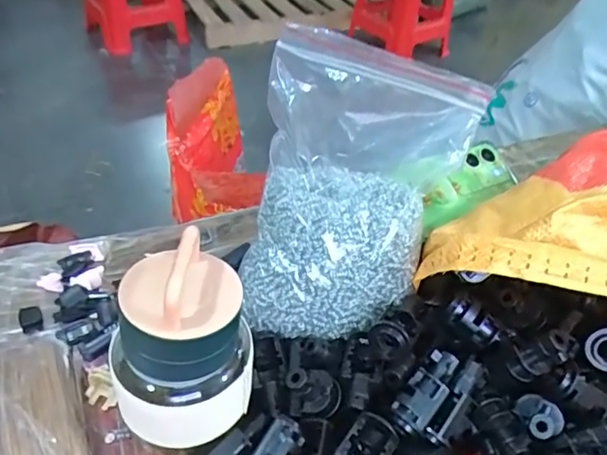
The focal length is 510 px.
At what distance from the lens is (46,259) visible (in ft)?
1.263

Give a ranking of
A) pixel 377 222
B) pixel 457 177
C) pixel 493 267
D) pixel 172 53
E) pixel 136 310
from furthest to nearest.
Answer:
1. pixel 172 53
2. pixel 457 177
3. pixel 377 222
4. pixel 493 267
5. pixel 136 310

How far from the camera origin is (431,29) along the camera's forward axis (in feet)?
7.308

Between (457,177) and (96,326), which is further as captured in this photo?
(457,177)

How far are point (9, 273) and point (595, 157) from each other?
46.2cm

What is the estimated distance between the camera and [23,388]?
0.310 meters

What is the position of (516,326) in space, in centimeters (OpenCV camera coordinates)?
(13.8, 6.4, 33.1)

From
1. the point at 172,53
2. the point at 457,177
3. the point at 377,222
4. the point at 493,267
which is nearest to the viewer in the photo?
the point at 493,267

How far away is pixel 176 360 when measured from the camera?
24.5 cm

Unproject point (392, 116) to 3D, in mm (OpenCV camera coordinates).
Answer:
(64, -80, 369)

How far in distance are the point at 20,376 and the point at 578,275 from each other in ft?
1.083

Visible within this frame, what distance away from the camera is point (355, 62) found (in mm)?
333

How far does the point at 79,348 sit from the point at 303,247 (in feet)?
0.527

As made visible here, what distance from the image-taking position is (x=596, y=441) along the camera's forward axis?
0.288 metres

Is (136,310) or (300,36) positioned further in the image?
(300,36)

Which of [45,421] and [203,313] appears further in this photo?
[45,421]

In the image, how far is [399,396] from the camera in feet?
0.985

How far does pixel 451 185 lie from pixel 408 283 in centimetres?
13.1

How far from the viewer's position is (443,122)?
15.03 inches

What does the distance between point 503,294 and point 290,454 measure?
0.164 meters

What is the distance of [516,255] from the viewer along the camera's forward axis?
0.288 metres

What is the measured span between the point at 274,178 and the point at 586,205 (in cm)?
19.4

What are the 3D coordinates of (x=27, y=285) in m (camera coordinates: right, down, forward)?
(-0.198, 0.042, 0.366)
